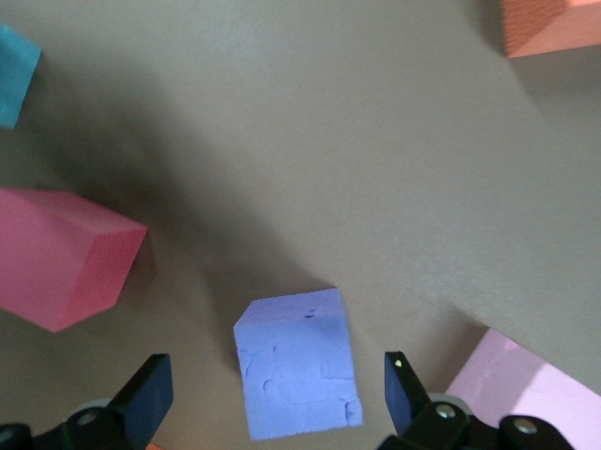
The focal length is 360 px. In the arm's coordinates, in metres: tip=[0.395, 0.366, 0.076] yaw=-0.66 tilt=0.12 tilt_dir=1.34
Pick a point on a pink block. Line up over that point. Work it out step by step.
Pink block: at (68, 248)
Where the gripper would land: (283, 343)
Error right in the image ≈ -0.110 m
Error up in the image ≈ 0.050 m
Image right, in the arm's axes = (cos(yaw), sin(yaw)) = (cos(-0.66), sin(-0.66)) = (0.790, -0.613)
Image up, in the arm's axes = (-sin(yaw), cos(yaw)) = (0.613, 0.790)
Move = error right × image right + error up × image up = -0.110 × (0.790, -0.613) + 0.050 × (0.613, 0.790) = (-0.056, 0.107) m
Target = tip + move = (0.395, 0.366) + (-0.056, 0.107) = (0.339, 0.473) m
Distance to move = √((-0.056)² + 0.107²) = 0.121 m
Lined up before moving (within 0.02 m)? 0.121 ≥ 0.02, so no
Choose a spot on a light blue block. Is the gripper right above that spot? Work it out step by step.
Light blue block: at (293, 342)
Where the gripper would land: (283, 343)
Error right in the image ≈ 0.004 m
Error up in the image ≈ 0.001 m
Image right, in the arm's axes = (cos(yaw), sin(yaw)) = (cos(-0.66), sin(-0.66)) = (0.790, -0.613)
Image up, in the arm's axes = (-sin(yaw), cos(yaw)) = (0.613, 0.790)
Move = error right × image right + error up × image up = 0.004 × (0.790, -0.613) + 0.001 × (0.613, 0.790) = (0.004, -0.002) m
Target = tip + move = (0.395, 0.366) + (0.004, -0.002) = (0.399, 0.364) m
Distance to move = √(0.004² + (-0.002)²) = 0.004 m
Lined up (within 0.02 m)? 0.004 < 0.02, so yes
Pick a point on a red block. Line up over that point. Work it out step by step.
Red block: at (539, 25)
Where the gripper would land: (283, 343)
Error right in the image ≈ 0.145 m
Error up in the image ≈ 0.171 m
Image right, in the arm's axes = (cos(yaw), sin(yaw)) = (cos(-0.66), sin(-0.66)) = (0.790, -0.613)
Image up, in the arm's axes = (-sin(yaw), cos(yaw)) = (0.613, 0.790)
Move = error right × image right + error up × image up = 0.145 × (0.790, -0.613) + 0.171 × (0.613, 0.790) = (0.219, 0.046) m
Target = tip + move = (0.395, 0.366) + (0.219, 0.046) = (0.614, 0.412) m
Distance to move = √(0.219² + 0.046²) = 0.224 m
Lined up before moving (within 0.02 m)? 0.224 ≥ 0.02, so no
